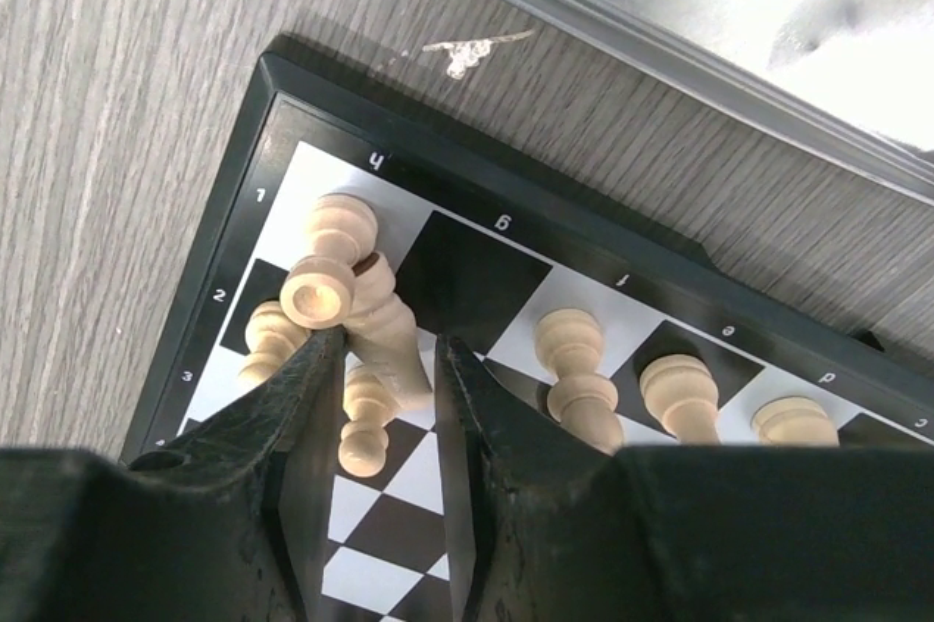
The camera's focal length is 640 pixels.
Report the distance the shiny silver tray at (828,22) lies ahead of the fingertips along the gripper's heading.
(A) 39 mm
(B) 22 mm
(A) 39 mm
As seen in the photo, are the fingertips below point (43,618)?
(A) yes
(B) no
(B) no
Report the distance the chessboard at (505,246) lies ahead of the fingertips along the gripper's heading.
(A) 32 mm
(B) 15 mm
(B) 15 mm
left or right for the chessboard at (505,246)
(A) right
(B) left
(A) right
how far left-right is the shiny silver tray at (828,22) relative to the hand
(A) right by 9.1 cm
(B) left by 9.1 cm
(A) right by 9.1 cm
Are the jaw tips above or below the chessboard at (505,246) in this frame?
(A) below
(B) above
(A) below
